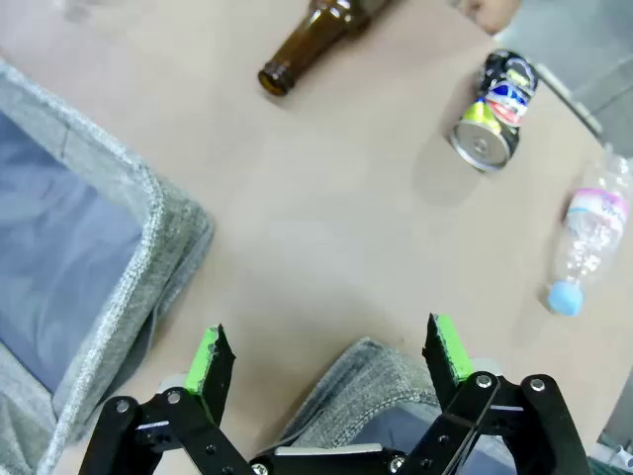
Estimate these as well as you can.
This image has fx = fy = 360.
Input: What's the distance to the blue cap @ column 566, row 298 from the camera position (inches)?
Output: 9.5
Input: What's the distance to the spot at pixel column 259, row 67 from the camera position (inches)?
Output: 10.3
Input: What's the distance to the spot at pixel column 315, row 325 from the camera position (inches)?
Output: 9.8
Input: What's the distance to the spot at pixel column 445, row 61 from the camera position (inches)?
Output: 11.2
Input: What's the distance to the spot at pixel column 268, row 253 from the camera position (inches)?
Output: 9.8
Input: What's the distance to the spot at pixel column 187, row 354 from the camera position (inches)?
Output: 9.2
